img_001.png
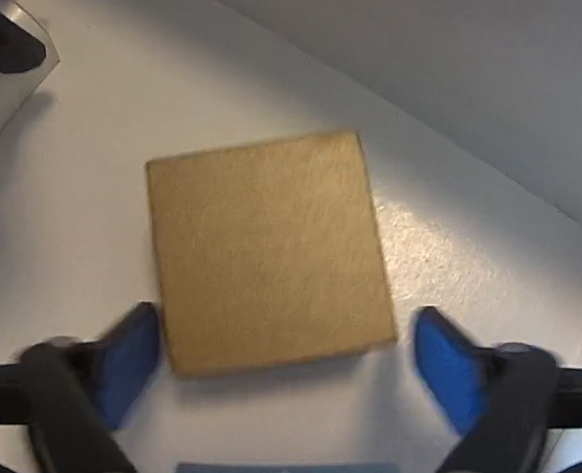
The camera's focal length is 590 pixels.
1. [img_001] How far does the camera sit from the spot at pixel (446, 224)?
Approx. 8.0 inches.
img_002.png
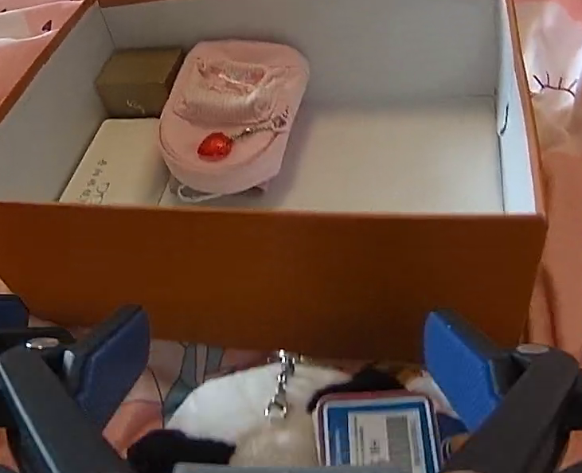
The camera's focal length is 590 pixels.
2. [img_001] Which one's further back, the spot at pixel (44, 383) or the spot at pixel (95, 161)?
The spot at pixel (95, 161).
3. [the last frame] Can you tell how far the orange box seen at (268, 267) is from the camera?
Approx. 10.1 inches.
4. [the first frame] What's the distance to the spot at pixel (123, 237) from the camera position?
Approx. 7.9 inches.
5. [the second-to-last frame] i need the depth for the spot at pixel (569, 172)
Approx. 7.1 inches.
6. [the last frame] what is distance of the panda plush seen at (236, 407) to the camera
Approx. 7.9 inches.
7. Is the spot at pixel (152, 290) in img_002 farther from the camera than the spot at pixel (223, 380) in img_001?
Yes.
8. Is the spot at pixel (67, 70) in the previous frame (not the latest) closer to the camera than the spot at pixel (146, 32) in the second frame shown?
Yes.
